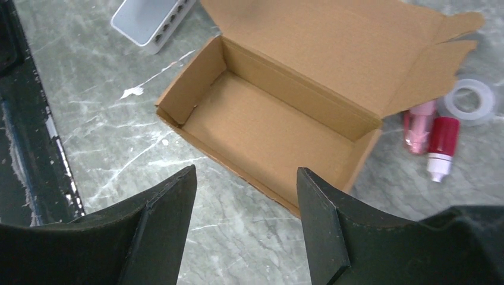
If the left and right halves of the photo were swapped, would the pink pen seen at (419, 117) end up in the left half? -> yes
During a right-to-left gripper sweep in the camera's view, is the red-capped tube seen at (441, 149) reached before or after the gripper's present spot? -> before
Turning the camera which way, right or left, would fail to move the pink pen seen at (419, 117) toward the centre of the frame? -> left
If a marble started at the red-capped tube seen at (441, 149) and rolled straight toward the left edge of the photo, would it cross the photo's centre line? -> yes
